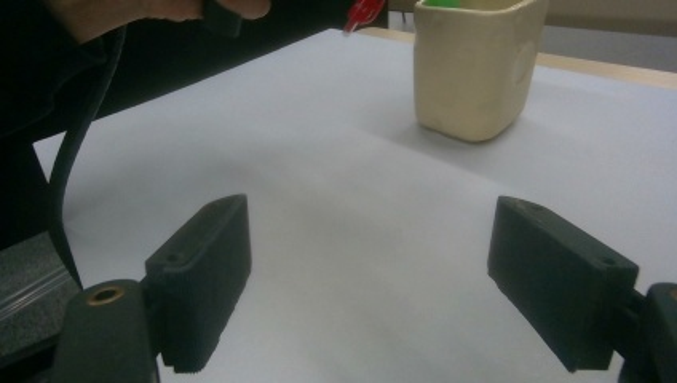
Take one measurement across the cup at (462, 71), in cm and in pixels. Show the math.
Actual size ≈ 9.7 cm
Opposite edges: (414, 71), (532, 71)
Size in pixels = 532 - 414 = 118 px
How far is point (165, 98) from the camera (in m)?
0.490
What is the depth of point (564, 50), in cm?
157.4
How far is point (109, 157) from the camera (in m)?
0.380
